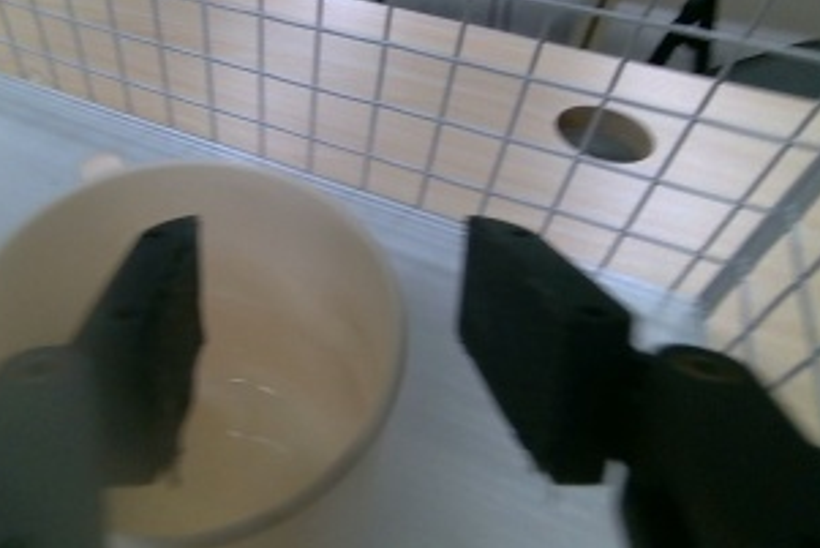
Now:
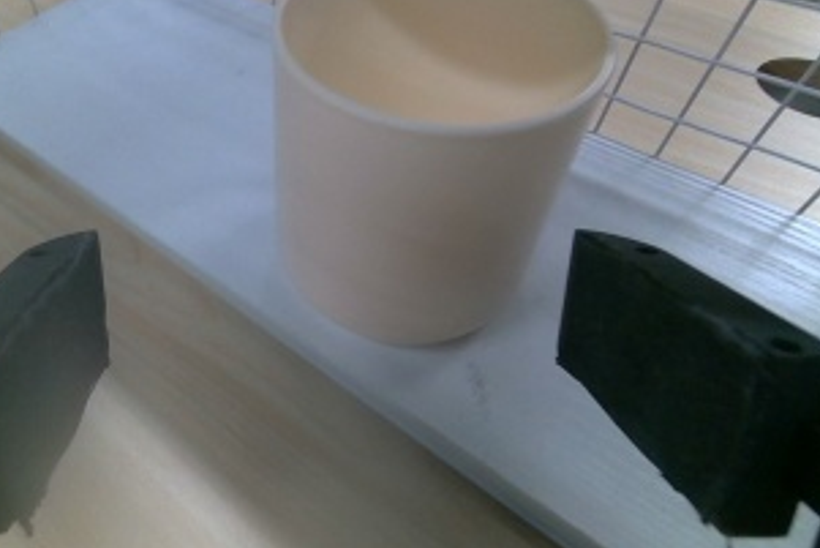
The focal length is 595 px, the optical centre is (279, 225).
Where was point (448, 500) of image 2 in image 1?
out of view
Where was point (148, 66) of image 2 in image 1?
out of view
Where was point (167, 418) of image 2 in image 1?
out of view
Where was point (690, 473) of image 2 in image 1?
on the gripper
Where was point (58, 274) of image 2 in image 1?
on the gripper
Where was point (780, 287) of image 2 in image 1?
hidden
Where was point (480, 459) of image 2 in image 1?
out of view
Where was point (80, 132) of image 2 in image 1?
out of view
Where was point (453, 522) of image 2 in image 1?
out of view
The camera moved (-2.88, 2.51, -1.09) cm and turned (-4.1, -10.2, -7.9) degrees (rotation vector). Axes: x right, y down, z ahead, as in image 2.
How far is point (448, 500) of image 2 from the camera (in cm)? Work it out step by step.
In image 1: out of view, so can't triangulate
Estimated depth ≈ 17.3 cm
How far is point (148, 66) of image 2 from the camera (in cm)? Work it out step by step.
In image 1: out of view, so can't triangulate
Estimated depth ≈ 29.9 cm
